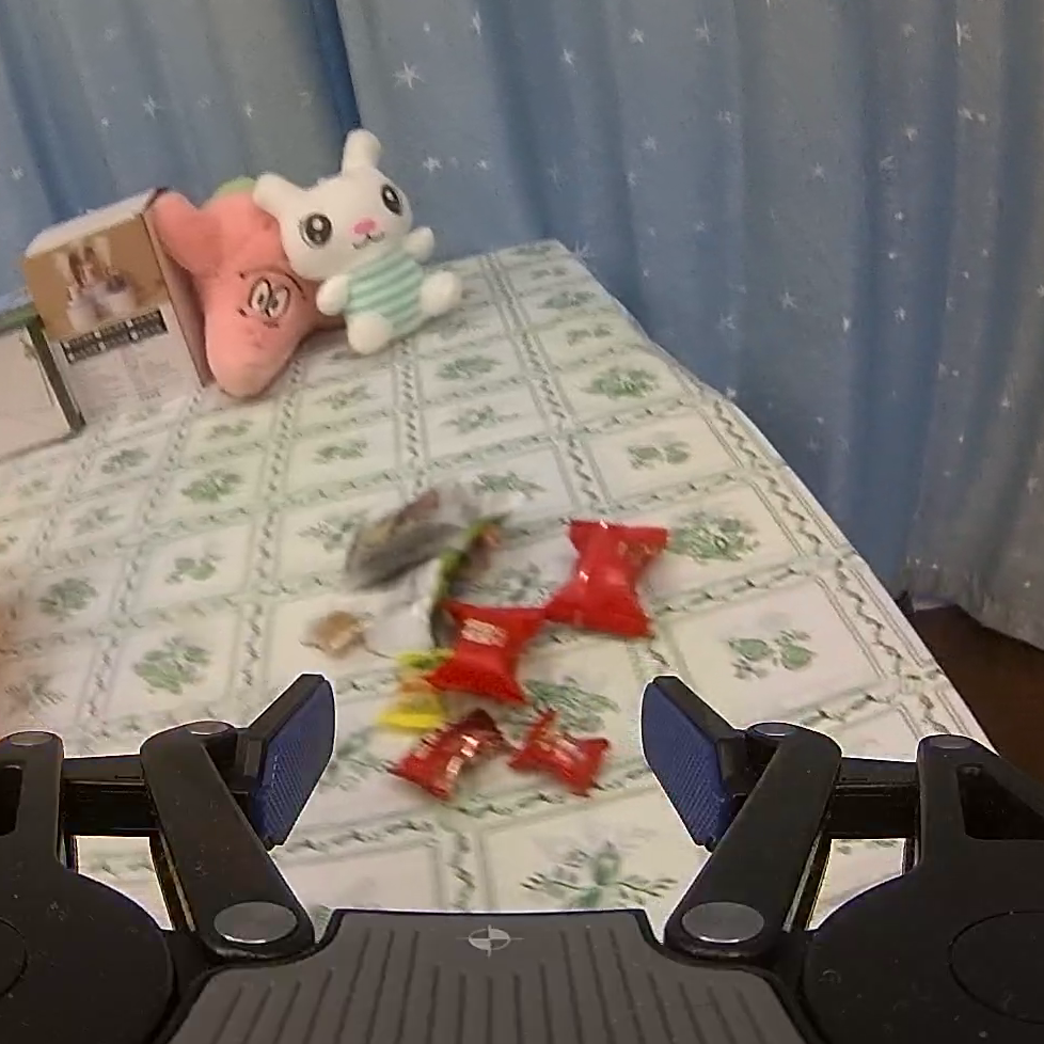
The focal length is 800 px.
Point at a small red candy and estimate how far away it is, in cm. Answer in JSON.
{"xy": [599, 599], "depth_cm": 37.1}
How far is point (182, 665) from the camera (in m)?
0.422
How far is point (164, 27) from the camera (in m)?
0.773
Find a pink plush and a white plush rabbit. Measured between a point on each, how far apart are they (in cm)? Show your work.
Pink plush: at (255, 310), depth ≈ 68.5 cm
White plush rabbit: at (350, 233), depth ≈ 64.8 cm
Gap across the image ≈ 10.7 cm
Depth gap = 68.5 - 64.8 = 3.7 cm
Total distance = √(gap across the image² + depth gap²) = √(10.7² + 3.7²) = 11.3 cm
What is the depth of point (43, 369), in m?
0.666
